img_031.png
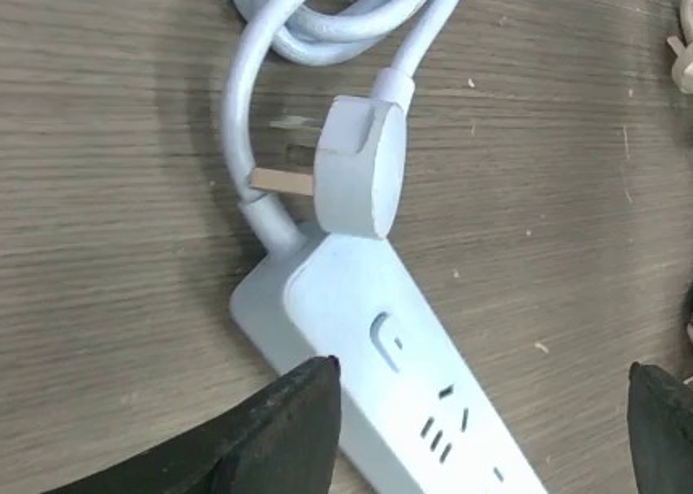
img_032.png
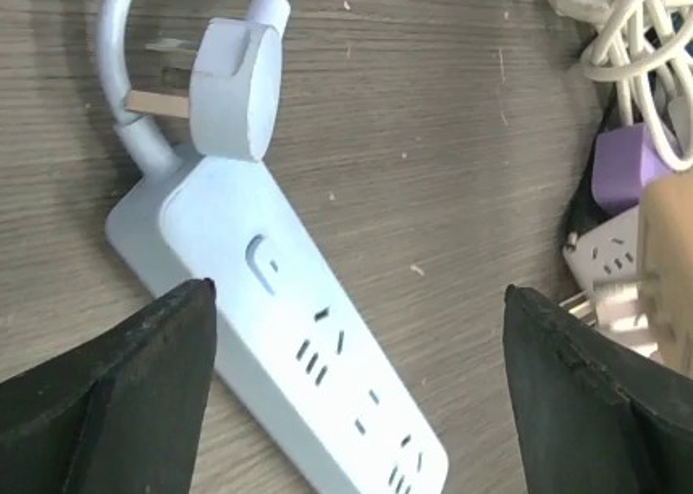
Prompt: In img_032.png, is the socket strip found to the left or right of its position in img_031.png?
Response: left

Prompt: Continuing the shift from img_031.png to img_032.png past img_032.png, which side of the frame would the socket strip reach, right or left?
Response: left

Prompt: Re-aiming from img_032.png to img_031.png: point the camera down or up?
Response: up

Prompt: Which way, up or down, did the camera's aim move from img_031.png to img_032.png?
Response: down

